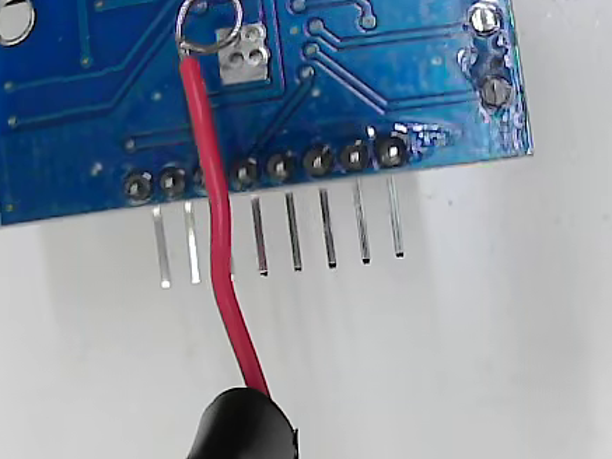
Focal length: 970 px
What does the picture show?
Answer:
A blue circuit board with a row of metal pins lies on a white surface, with a red wire-like rod ending in a metal loop reaching over it from a black holder.
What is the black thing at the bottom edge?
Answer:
A black rounded holder or tip
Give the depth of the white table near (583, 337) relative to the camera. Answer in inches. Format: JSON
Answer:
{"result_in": 8.6}
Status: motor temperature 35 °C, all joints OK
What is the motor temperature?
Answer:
35 °C
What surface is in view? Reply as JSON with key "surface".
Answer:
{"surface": "plain white or light grey surface"}
